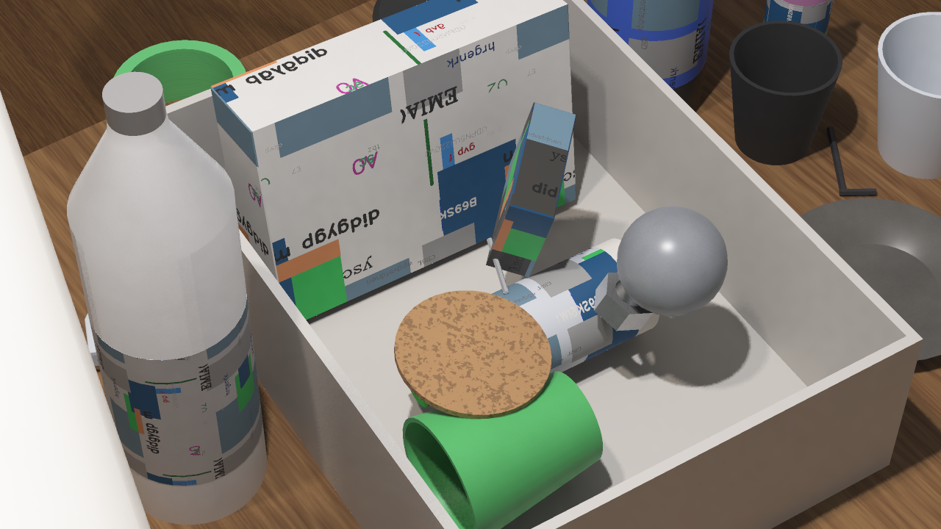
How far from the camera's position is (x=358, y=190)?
1.235 metres

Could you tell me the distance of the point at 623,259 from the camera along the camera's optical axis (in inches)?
46.06

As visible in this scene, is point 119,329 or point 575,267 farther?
point 575,267

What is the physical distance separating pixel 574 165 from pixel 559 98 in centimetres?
6.2

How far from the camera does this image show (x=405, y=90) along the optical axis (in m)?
1.210

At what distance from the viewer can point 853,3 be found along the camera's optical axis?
2522mm

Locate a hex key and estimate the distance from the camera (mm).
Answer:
[840,172], 1374 mm

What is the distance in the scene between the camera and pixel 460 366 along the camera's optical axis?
1146 mm

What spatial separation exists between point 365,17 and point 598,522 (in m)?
0.566

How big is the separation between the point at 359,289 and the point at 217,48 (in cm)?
22.9

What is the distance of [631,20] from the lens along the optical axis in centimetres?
133.2

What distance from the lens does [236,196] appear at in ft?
4.091

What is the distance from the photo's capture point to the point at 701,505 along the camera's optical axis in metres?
1.107

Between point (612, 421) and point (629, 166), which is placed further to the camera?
point (629, 166)

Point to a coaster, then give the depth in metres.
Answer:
(473, 354), 1.153 metres

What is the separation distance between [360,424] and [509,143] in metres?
0.269

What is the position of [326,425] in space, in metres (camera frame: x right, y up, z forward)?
(-0.084, -0.095, 1.154)

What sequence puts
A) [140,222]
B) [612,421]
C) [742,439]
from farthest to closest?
[612,421] > [742,439] > [140,222]

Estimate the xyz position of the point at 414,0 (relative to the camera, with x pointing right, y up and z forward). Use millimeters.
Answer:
(-42, 198, 1477)
